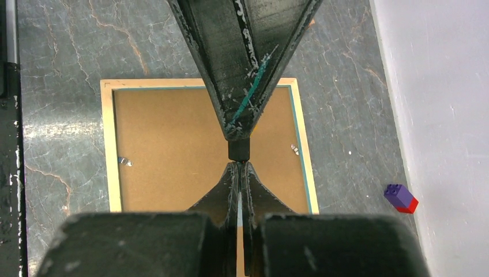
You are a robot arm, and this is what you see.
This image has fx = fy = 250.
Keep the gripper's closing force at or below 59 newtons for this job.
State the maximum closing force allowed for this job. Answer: The maximum closing force allowed is 59 newtons.
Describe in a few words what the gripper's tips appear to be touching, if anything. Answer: A dark, tapered object
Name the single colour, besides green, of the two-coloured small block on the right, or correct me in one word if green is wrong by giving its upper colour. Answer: Purple
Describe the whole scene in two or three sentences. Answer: The camera looks down at a grey, veined stone-like surface with a brown panel in a pale wooden frame lying on it. Dark gripper fingers reach in from the bottom and meet a dark tapered shape that extends to the top edge. A small two-coloured block sits at the right, beside a plain pale surface.
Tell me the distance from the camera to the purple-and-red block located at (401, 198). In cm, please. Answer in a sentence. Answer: That's 51.1 cm.
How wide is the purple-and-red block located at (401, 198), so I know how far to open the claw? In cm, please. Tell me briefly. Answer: 4.4 cm wide.
